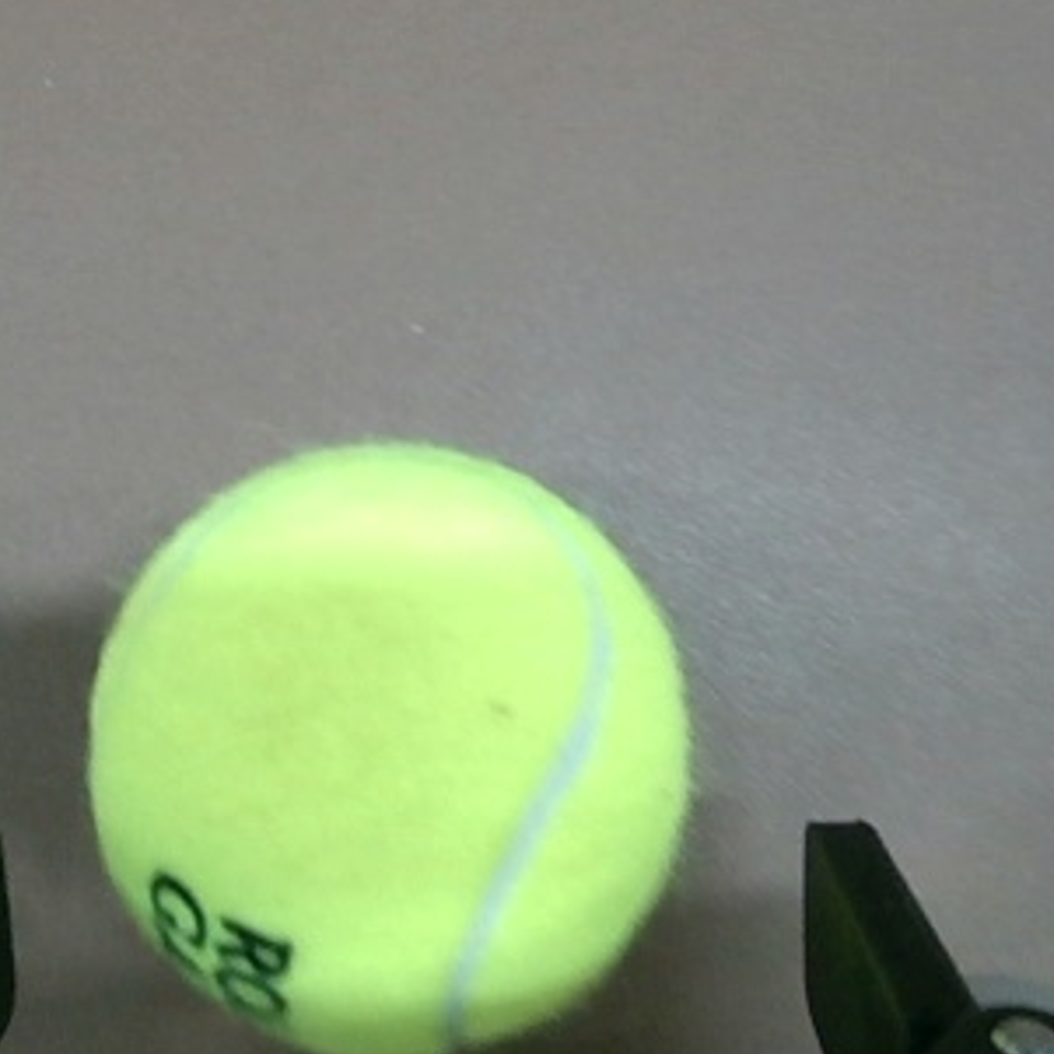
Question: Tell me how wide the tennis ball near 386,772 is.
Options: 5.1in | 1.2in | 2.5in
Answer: 2.5in

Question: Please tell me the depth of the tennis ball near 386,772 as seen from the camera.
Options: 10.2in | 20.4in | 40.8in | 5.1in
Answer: 5.1in

